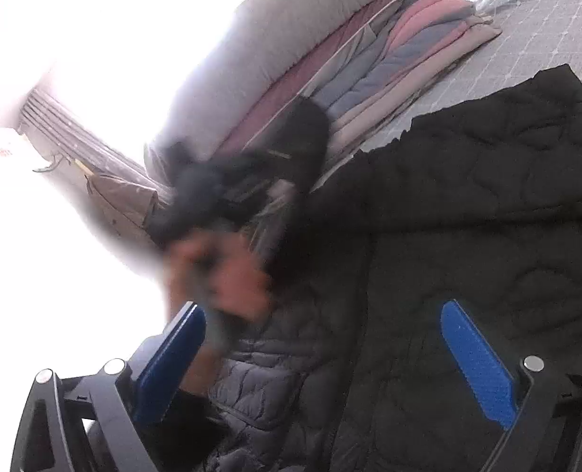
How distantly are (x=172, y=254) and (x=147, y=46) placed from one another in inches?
106.08

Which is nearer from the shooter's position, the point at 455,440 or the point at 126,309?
the point at 455,440

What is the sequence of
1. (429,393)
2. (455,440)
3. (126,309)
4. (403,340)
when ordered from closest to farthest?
(455,440) < (429,393) < (403,340) < (126,309)

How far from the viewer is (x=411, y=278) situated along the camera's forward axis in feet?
0.962

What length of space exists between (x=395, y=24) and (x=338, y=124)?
0.948ft

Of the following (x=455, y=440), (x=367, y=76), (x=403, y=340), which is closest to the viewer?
(x=455, y=440)

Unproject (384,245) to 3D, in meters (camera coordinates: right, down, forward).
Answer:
(0.119, 0.013, 0.360)

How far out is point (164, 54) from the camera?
6.699 ft

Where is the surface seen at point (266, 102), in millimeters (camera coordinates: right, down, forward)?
(-66, -322, 656)

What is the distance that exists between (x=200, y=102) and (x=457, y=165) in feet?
1.920

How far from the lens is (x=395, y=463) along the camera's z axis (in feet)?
0.518

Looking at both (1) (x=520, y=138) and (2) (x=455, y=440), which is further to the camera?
(1) (x=520, y=138)

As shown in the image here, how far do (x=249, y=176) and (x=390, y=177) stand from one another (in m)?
0.226

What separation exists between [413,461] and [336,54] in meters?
0.711

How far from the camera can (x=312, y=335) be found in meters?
0.372

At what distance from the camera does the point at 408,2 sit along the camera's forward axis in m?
0.463

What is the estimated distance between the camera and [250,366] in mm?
397

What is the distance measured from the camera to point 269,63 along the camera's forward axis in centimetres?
57.5

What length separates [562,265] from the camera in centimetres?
15.1

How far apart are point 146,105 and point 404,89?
2337mm

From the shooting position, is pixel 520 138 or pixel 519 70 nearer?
pixel 520 138

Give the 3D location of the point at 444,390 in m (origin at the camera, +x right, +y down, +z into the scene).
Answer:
(0.111, 0.118, 0.172)

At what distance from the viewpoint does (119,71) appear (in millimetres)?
1967
